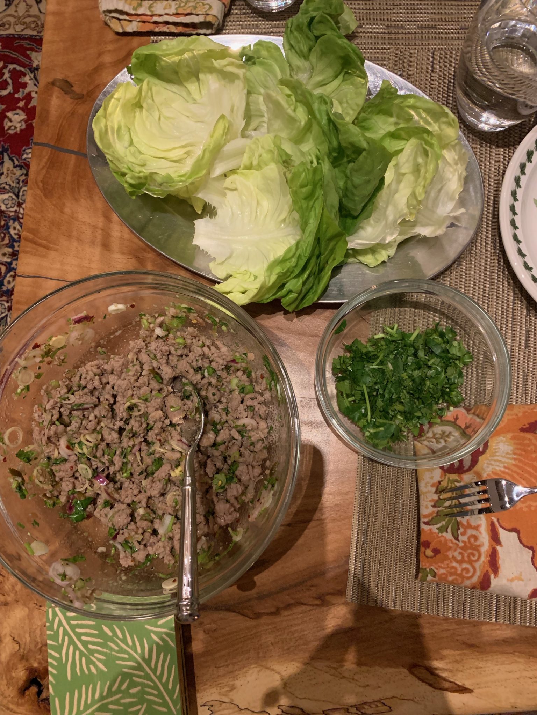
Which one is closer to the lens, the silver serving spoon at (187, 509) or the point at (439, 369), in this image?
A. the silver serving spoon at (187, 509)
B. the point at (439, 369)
A
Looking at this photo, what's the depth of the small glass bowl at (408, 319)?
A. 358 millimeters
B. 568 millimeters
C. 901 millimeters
B
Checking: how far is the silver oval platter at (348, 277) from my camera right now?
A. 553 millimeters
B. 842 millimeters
A
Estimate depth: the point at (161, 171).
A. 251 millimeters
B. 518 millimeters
B
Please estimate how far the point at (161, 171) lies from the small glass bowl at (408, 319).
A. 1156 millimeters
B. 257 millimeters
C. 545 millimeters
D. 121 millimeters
B
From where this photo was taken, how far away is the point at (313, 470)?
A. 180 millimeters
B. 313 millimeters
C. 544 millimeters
C
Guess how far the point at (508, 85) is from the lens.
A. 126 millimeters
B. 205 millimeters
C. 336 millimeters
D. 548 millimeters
D
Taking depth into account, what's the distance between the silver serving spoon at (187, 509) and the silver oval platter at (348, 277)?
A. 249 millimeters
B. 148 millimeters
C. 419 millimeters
A
